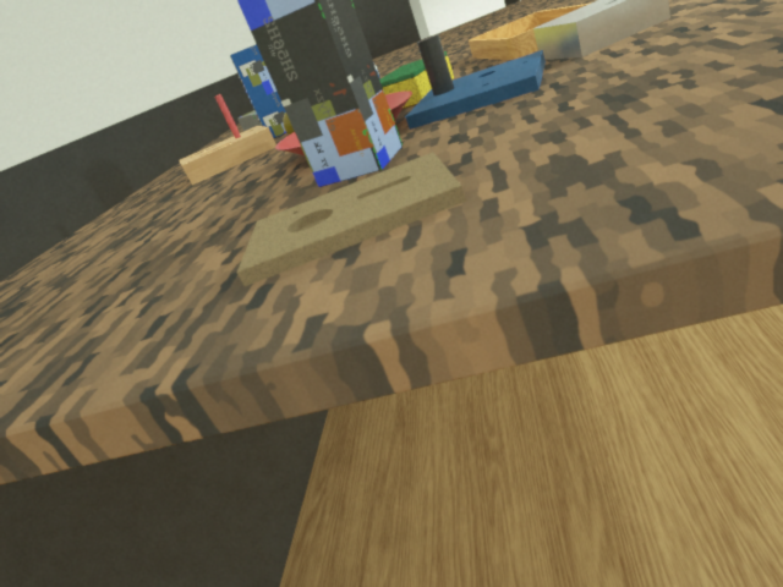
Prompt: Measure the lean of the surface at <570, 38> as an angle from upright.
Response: Roughly 0°

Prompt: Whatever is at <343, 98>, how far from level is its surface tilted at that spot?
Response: Roughly 90°

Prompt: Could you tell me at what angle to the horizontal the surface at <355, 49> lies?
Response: Roughly 90°

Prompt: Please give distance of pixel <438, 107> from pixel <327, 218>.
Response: Roughly 0.21 m

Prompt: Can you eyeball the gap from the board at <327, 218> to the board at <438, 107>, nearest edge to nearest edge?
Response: Roughly 0.14 m

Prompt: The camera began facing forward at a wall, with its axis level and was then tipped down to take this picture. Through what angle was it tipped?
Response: Roughly 26°

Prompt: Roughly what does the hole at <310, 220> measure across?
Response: Roughly 0.03 m

